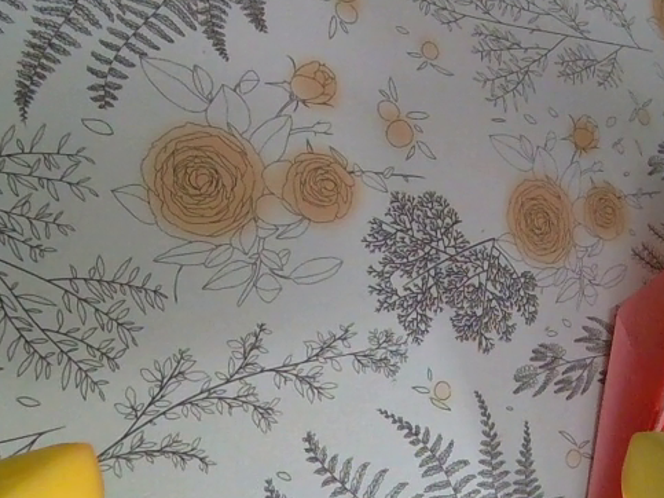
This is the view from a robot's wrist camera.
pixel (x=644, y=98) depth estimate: 11.0in
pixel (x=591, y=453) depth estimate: 8.9in
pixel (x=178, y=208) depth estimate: 7.0in
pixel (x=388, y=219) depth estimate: 8.1in
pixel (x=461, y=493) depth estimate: 7.8in
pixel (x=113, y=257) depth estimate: 6.6in
